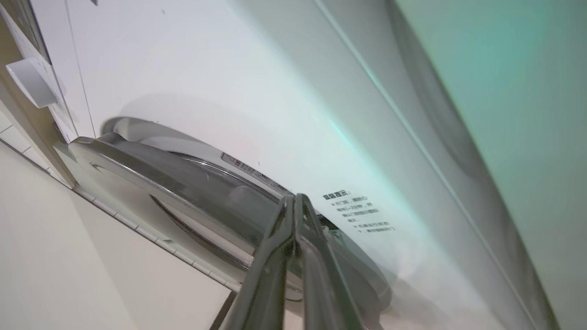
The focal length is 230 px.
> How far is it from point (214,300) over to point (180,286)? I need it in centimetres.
approximately 8.1 centimetres
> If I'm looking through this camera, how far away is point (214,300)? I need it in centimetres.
approximately 49.4 centimetres
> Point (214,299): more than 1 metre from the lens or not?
no
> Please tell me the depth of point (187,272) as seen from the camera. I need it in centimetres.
approximately 50.0 centimetres
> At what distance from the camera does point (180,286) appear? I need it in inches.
approximately 19.3 inches
